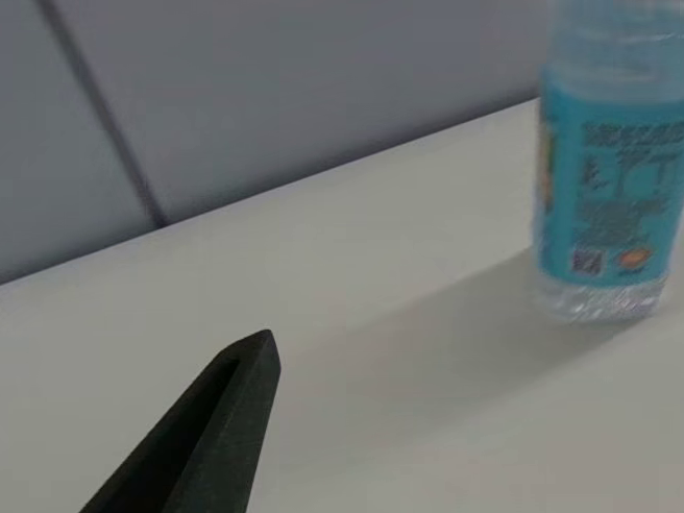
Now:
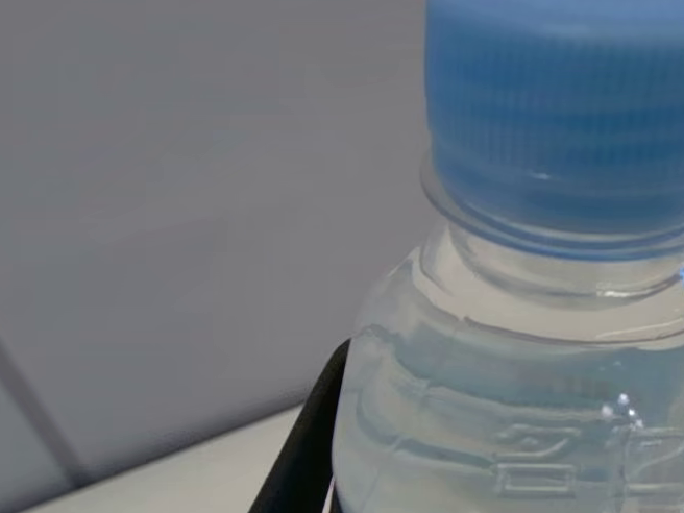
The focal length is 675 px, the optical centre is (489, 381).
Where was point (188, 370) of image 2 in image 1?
[256, 98]
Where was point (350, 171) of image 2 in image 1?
out of view
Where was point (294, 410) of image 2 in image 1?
[353, 155]
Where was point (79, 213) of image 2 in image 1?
out of view
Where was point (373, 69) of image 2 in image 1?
out of view
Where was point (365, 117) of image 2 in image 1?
out of view
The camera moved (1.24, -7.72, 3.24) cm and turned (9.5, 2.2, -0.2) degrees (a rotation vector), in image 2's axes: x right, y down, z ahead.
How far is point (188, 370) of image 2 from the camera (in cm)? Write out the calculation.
Match in image 1: (256, 98)
Lens distortion: small
Without the rotation = (256, 98) rotated by (-9.5, -2.2, 0.2) degrees = (241, 218)
Parallax in y = 218 - 370 = -152 px
Pixels from centre = 218 - 381 = -163 px
Depth = (focal length * move down - pixels from centre * move ahead) / parallax = (675 * (-7.72) - (-163) * 3.24) / (-152) = (-5211 - (-528.12)) / (-152) = -4682.88 / (-152) = 30.8 cm
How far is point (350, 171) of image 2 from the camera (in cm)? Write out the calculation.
Match in image 1: out of view, so can't triangulate
Estimated depth ≈ 28.5 cm
